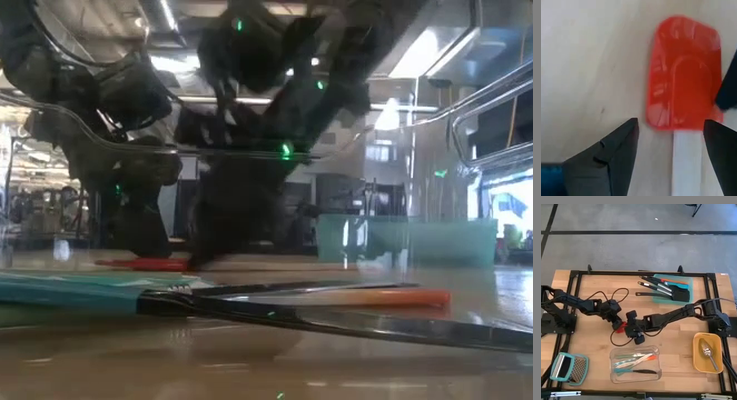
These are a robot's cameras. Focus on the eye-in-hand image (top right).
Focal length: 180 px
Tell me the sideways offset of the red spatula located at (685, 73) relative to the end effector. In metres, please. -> It comes to 0.011 metres right.
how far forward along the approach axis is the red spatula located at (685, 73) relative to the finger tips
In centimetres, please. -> Approx. 3.4 centimetres.
